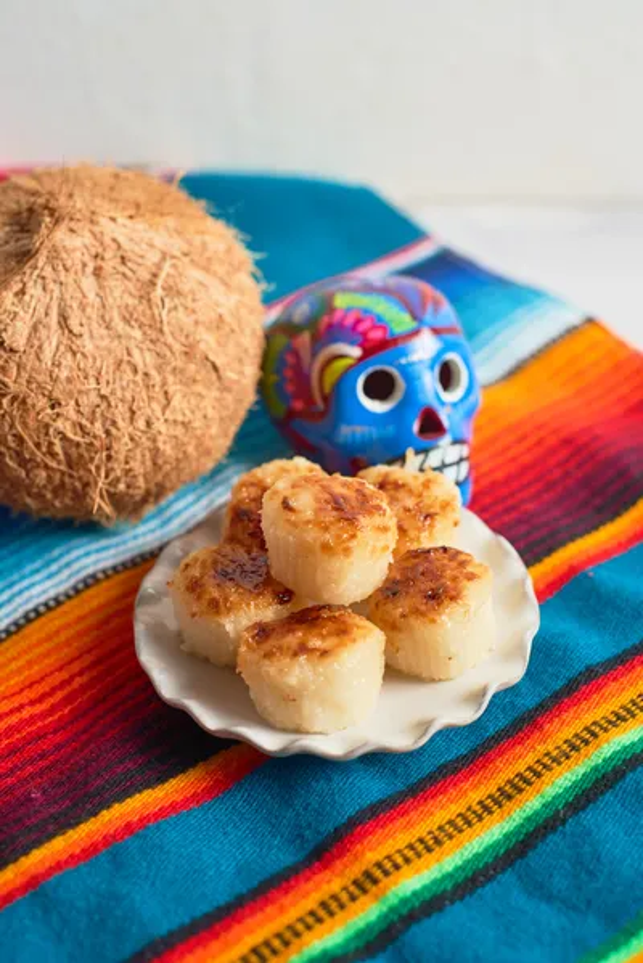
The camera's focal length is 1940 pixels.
Input: The blue sugar skull nearer to the lens than the white ceramic plate?
Output: No.
Input: Pixel (507, 163) nearer to the lens than pixel (540, 811)?
Output: No.
Input: Let me know whether pixel (272, 688) is farther from the camera than 31 centimeters.
Output: Yes.
